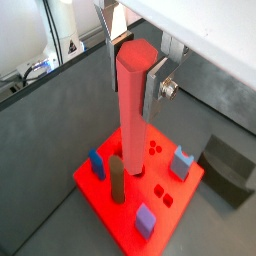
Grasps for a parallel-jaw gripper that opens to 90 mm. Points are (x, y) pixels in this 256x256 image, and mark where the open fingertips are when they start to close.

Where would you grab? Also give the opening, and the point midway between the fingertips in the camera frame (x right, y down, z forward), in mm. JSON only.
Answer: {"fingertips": [[135, 236], [153, 212]], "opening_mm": 51, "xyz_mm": [38, 139, 303]}

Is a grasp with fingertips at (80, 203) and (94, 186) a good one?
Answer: No

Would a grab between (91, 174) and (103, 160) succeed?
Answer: Yes

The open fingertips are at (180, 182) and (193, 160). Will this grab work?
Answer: Yes

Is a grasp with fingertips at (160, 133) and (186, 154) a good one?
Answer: No

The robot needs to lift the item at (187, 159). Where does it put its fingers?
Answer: [[167, 162], [193, 168]]

